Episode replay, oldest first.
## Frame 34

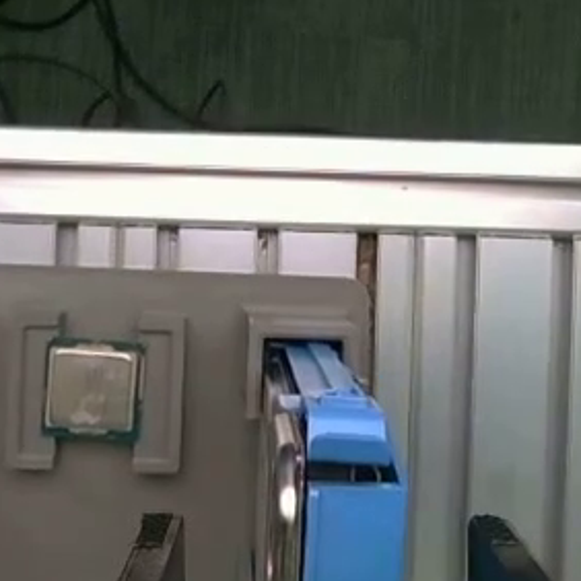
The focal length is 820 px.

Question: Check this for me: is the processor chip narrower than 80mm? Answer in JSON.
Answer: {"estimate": true}

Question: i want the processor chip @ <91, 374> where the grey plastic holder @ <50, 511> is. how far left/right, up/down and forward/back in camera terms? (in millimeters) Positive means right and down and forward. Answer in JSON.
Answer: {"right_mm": -19, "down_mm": 56, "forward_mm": 10}

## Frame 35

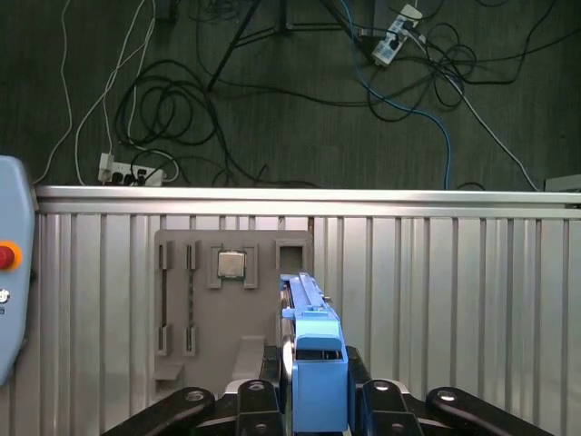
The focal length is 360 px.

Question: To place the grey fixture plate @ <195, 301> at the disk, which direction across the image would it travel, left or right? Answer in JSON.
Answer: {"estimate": "right"}

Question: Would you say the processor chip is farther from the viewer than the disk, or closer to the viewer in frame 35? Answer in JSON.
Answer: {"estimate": "farther"}

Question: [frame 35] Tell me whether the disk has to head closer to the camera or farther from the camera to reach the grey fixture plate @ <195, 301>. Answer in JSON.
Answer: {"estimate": "farther"}

